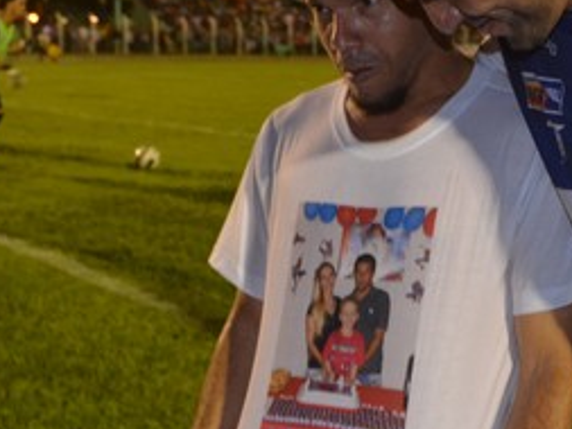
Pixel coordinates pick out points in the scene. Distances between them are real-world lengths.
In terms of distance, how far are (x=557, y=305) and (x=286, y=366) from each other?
495 mm

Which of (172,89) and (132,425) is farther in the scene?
(172,89)

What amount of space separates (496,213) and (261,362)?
0.52m

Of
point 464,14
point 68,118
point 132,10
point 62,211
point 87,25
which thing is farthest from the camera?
point 132,10

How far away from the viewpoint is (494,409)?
208 cm

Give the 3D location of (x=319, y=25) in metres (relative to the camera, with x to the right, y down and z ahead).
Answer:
(0.06, -0.35, 2.33)

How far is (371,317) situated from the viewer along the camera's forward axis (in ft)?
6.91

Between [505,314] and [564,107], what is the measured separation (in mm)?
417

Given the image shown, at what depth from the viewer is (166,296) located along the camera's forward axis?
8.39m

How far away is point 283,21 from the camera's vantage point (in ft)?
203

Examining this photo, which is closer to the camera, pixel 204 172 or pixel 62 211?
pixel 62 211

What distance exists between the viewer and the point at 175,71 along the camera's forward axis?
37.7 m

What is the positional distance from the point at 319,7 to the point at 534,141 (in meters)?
0.48

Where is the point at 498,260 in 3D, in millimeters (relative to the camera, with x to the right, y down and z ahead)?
(357, 78, 2071)

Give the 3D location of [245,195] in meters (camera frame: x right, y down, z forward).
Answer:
(-0.08, -0.04, 2.52)

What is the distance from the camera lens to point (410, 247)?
2.09 m

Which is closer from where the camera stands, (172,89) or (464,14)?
(464,14)

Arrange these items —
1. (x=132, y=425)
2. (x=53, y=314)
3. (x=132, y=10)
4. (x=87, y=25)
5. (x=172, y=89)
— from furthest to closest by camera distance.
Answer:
1. (x=132, y=10)
2. (x=87, y=25)
3. (x=172, y=89)
4. (x=53, y=314)
5. (x=132, y=425)

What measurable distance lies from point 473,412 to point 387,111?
0.55m

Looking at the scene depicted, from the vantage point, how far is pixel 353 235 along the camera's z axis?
2.15m

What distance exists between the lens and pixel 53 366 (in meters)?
6.91

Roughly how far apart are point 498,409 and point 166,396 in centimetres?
441

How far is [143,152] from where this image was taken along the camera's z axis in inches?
595
